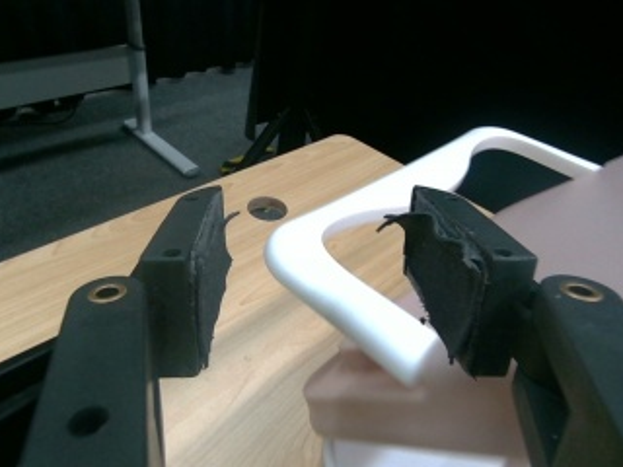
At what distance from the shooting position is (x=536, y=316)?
0.239ft

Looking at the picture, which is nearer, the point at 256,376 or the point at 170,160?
the point at 256,376

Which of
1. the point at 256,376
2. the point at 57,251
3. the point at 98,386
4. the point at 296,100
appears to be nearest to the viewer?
the point at 98,386

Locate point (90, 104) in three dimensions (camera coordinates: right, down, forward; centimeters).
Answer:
(-109.1, -64.0, 201.8)

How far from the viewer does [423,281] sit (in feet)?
0.34

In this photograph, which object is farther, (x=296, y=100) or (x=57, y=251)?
(x=296, y=100)

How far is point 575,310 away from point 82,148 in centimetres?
196.5

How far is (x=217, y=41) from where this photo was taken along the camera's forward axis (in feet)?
8.07

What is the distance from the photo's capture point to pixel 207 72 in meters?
2.53

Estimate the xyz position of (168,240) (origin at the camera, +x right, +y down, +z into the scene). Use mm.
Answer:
(-29, 1, 84)

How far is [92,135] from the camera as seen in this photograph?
71.07 inches

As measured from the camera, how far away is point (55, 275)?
38.9 centimetres

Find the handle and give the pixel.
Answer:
(333, 283)

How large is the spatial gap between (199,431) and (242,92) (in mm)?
2321

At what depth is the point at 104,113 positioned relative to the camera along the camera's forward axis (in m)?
1.97

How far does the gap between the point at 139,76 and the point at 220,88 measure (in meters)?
0.79

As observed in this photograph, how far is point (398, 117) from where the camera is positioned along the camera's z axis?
1240 mm

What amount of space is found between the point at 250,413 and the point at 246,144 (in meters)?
1.73
